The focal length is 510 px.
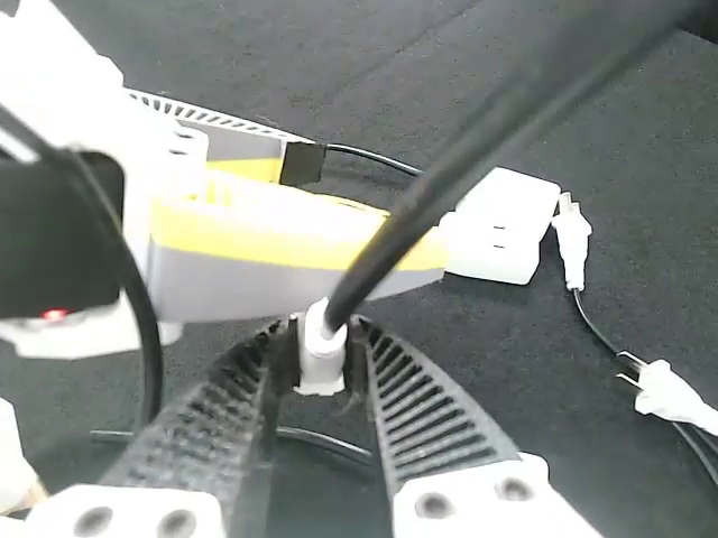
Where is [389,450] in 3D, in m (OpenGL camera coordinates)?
(0.006, -0.032, -0.087)

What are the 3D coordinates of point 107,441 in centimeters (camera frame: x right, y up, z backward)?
(-10.6, -7.8, -22.1)

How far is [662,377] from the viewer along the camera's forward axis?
0.744 ft

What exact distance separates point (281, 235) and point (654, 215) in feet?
0.875

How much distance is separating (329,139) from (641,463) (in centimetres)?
24.1

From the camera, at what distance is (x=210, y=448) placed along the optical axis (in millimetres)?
86

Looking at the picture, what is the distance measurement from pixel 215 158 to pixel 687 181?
0.282 meters

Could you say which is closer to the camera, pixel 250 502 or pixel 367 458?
pixel 250 502

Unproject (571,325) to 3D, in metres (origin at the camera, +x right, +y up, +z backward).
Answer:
(0.107, -0.032, -0.251)

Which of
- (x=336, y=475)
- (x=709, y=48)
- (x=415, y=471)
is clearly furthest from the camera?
(x=709, y=48)

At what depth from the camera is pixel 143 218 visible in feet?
0.298

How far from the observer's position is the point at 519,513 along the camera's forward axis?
0.072 meters

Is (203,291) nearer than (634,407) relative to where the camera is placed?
Yes

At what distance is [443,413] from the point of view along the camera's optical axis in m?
0.094

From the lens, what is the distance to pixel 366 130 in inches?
13.06

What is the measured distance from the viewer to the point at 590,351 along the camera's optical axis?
24.3 centimetres

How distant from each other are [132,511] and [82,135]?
2.38 inches

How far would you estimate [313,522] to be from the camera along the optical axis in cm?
20.4

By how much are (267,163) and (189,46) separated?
0.277 meters

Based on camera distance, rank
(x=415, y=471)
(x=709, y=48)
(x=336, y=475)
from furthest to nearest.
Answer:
(x=709, y=48) > (x=336, y=475) > (x=415, y=471)

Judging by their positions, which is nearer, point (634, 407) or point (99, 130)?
point (99, 130)

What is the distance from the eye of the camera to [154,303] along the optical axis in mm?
96

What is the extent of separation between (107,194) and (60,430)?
7.05 inches
